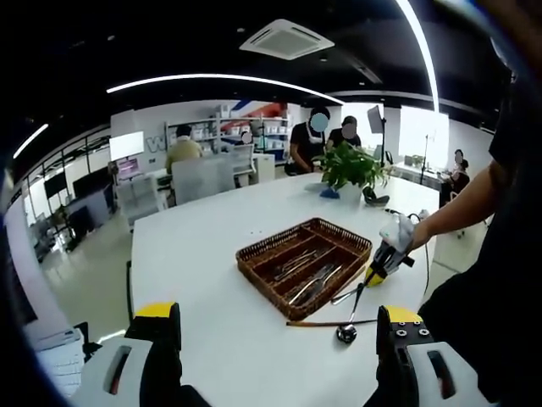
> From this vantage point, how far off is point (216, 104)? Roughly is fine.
It's 395 centimetres away.
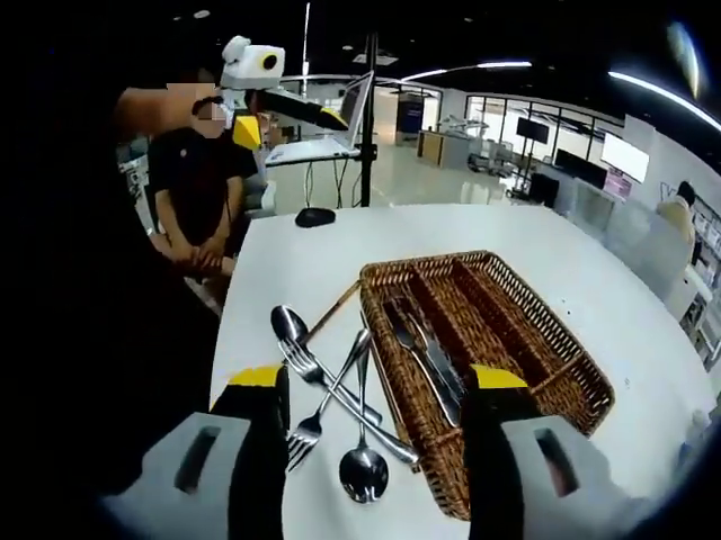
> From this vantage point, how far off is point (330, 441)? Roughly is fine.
It's 18 centimetres away.
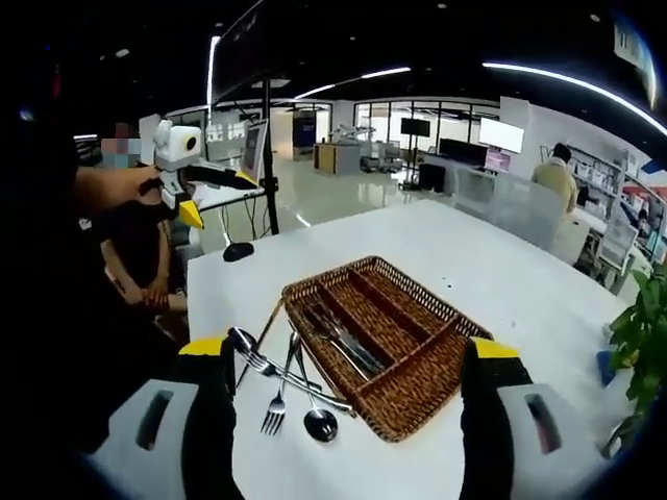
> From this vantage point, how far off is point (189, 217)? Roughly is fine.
It's 23 centimetres away.
